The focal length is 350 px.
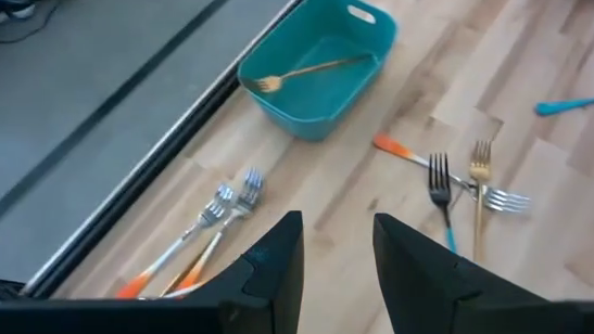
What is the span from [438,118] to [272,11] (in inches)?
63.67

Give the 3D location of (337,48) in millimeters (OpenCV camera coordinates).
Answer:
(64, -189, 557)

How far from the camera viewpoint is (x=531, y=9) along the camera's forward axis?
53.8cm

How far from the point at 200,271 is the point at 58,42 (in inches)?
84.96

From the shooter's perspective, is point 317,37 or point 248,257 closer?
point 248,257

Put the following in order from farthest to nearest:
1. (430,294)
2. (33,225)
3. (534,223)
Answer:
(33,225) → (534,223) → (430,294)

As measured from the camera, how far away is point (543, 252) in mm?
397

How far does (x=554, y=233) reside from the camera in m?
0.40

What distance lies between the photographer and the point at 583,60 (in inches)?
19.23

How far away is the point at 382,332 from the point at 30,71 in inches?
90.78

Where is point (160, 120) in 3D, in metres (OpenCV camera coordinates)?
(-0.642, -0.217, 1.666)

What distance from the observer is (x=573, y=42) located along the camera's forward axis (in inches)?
19.77

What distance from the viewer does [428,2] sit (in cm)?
57.4

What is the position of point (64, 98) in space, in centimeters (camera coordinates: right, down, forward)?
(-119.1, -35.4, 181.9)

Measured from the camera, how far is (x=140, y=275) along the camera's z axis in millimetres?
460

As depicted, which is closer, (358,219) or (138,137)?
(358,219)

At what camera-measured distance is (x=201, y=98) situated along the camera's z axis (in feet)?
1.78

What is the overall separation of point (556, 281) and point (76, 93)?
6.849ft

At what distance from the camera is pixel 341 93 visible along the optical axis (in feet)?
1.72

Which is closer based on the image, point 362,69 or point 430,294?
point 430,294

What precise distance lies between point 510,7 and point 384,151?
0.33 meters

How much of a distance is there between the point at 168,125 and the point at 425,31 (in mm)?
1353

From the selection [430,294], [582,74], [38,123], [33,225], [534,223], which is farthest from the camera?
[38,123]
